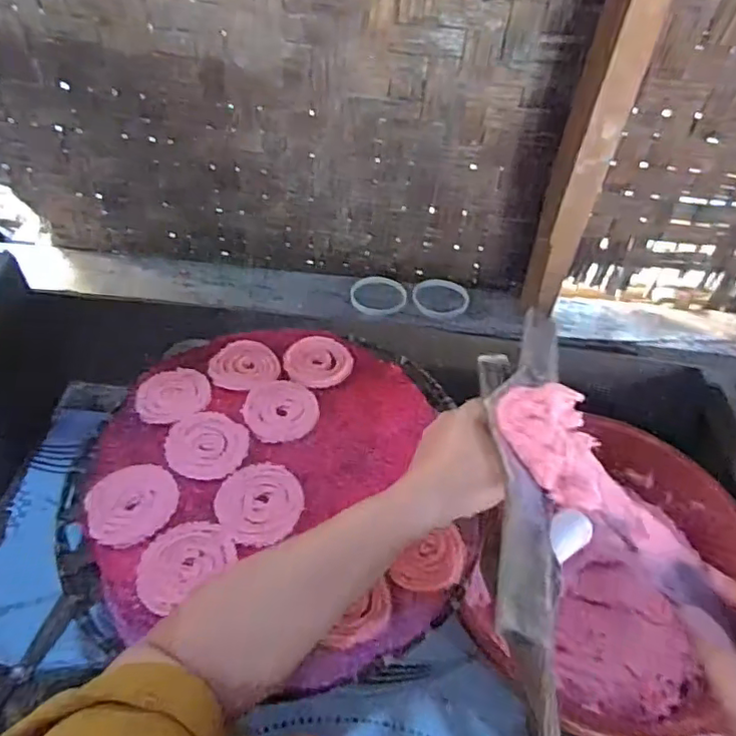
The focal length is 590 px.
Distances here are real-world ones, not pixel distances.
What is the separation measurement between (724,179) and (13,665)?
1.08 meters

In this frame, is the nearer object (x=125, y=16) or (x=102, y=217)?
(x=125, y=16)

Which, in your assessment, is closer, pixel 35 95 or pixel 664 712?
pixel 664 712

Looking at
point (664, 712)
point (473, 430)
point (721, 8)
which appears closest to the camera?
point (473, 430)

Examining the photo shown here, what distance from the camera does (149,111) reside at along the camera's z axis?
803mm

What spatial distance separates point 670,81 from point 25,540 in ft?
3.22

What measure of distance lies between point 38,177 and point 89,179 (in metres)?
0.08

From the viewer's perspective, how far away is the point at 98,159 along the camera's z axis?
0.88 metres

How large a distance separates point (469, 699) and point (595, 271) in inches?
26.46

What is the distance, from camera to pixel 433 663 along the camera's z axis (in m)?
0.65

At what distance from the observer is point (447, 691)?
633mm

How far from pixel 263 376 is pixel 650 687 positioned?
0.51 metres

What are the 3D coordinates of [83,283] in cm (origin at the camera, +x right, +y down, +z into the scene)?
(-44.6, -13.3, 92.0)

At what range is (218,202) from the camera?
90.9 centimetres

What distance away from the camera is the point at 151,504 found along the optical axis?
540mm

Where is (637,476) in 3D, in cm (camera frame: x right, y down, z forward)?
(35.2, 14.2, 76.8)

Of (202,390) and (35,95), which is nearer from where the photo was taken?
(202,390)

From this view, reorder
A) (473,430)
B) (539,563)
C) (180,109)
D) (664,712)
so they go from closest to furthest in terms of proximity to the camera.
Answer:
(539,563) → (473,430) → (664,712) → (180,109)

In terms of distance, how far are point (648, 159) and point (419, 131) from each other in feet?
1.05

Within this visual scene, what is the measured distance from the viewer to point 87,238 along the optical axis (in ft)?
3.21

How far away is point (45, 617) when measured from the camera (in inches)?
26.22

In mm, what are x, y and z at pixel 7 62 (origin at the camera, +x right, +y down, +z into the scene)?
(-478, -405, 779)

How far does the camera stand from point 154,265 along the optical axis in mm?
979
